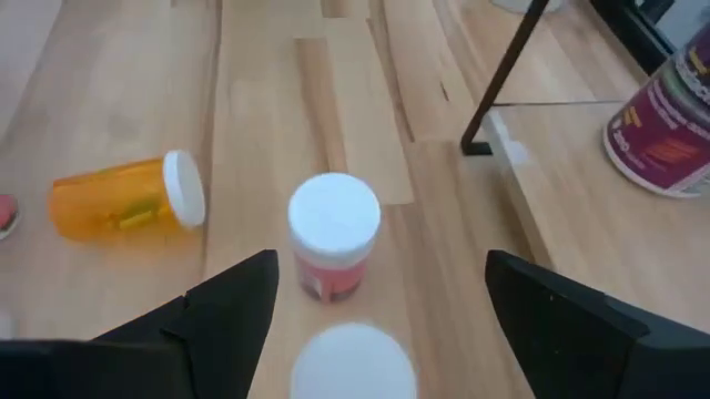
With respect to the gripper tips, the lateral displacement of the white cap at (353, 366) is 1.1cm left.
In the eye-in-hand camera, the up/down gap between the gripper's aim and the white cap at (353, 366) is 4.6cm down.
